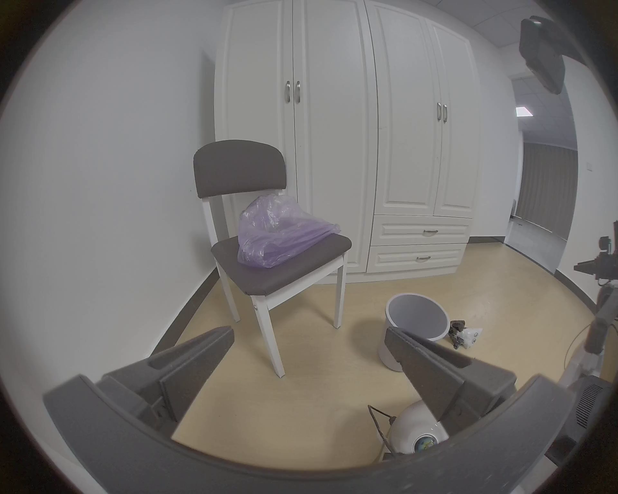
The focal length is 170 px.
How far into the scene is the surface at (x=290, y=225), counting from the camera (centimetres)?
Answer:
Roughly 53.1 centimetres.
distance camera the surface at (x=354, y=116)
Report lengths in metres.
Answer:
It's 0.642 metres away.
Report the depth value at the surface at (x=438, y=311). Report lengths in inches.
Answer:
19.3 inches, roughly.
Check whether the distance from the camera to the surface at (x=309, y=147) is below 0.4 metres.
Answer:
no
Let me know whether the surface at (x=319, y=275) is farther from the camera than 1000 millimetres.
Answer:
no
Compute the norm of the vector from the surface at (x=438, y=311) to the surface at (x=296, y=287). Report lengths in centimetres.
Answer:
Estimated: 52.2 centimetres.
